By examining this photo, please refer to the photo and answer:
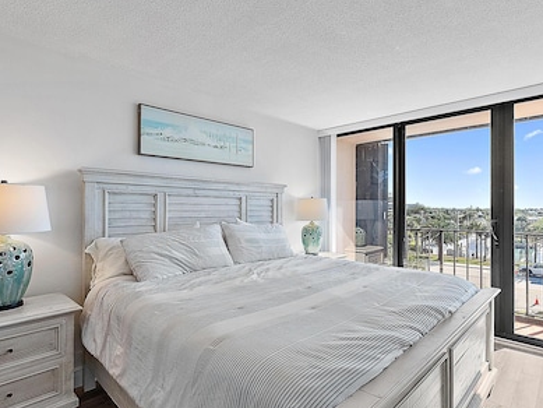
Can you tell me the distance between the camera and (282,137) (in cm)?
422

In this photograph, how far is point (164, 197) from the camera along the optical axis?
3022 millimetres

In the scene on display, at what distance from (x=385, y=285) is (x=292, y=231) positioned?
228 cm

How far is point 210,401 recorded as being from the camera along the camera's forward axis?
47.5 inches

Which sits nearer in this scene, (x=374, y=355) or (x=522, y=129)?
(x=374, y=355)

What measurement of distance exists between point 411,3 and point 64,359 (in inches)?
109

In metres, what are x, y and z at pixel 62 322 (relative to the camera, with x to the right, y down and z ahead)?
(-1.20, 0.68, 2.06)

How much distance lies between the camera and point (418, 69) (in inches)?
104

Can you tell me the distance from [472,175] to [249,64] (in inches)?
98.2

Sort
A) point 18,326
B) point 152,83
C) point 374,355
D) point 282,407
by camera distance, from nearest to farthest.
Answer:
1. point 282,407
2. point 374,355
3. point 18,326
4. point 152,83

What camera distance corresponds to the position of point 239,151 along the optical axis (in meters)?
3.67

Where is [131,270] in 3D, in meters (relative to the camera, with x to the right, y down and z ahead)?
(-0.95, 0.46, 2.43)

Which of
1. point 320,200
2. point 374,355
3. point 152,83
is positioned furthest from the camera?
point 320,200

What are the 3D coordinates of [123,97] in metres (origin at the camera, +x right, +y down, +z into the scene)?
(-1.18, -0.86, 2.90)

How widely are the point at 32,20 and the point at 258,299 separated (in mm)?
2100

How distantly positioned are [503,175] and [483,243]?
757mm

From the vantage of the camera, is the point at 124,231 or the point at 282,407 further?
the point at 124,231

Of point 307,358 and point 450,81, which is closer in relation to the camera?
point 307,358

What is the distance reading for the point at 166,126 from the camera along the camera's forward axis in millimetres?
3123

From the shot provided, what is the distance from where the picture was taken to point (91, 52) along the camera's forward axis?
258 cm

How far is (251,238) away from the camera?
316 centimetres

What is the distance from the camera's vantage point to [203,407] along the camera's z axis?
1236mm

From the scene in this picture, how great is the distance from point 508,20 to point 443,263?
277cm
